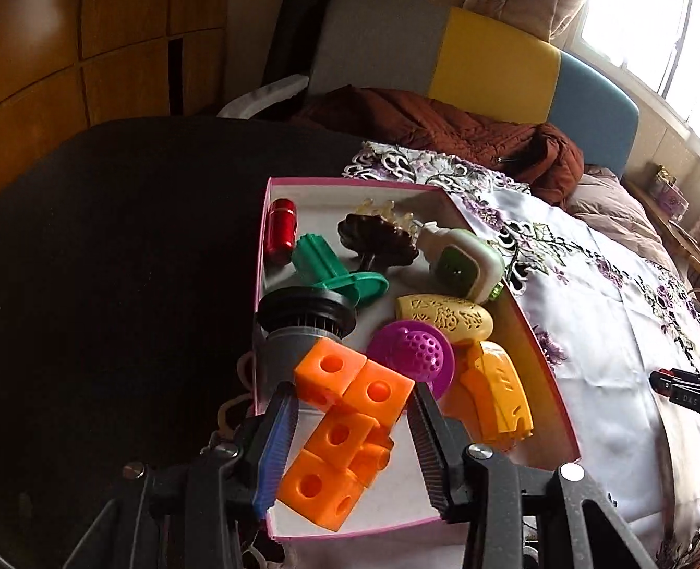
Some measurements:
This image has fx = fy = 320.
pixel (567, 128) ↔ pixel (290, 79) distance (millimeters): 893
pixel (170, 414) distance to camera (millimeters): 164
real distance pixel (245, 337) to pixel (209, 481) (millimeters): 158
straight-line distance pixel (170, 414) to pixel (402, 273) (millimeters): 209
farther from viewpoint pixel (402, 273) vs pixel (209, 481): pixel (402, 273)
